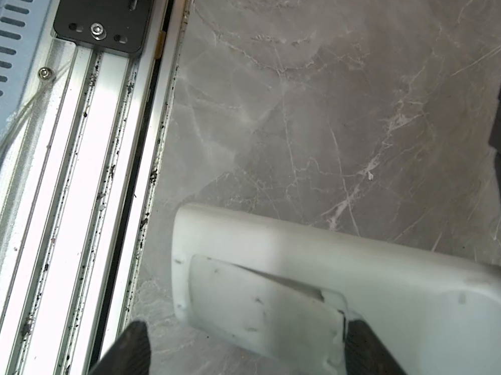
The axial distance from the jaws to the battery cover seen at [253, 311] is 19 mm.
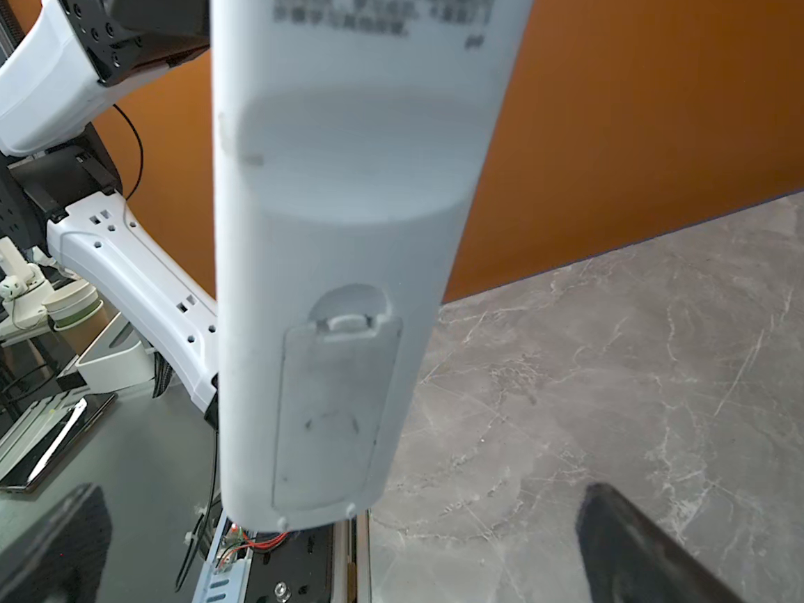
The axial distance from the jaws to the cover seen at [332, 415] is 16 mm.
